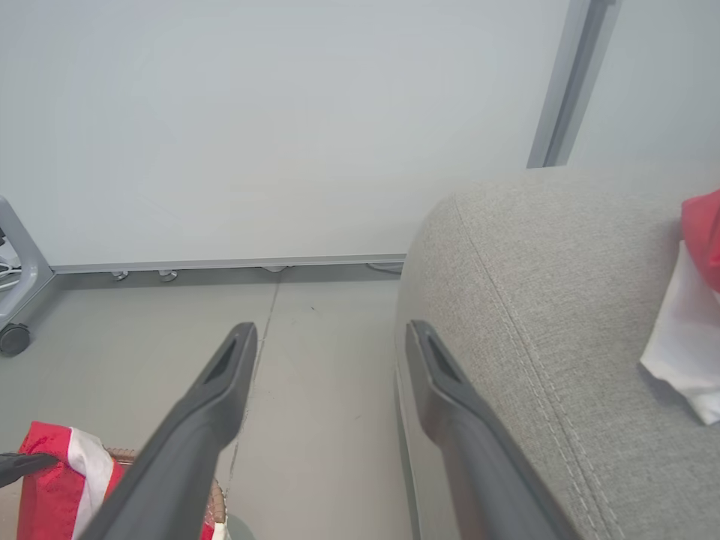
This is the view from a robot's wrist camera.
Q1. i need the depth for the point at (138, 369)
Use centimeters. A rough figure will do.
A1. 62 cm

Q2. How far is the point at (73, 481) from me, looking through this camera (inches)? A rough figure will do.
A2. 10 in

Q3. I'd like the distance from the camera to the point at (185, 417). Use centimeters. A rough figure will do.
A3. 7 cm

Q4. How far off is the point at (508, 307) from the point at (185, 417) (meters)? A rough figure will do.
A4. 0.22 m

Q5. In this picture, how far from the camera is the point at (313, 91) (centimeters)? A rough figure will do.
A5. 59 cm

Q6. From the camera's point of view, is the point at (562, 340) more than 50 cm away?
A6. no

